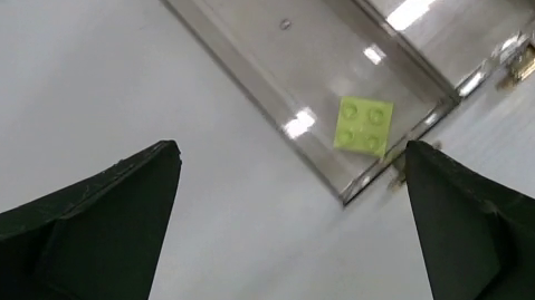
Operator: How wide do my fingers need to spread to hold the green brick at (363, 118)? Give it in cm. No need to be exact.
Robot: 3 centimeters.
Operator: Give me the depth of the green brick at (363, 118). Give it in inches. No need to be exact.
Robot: 10 inches.
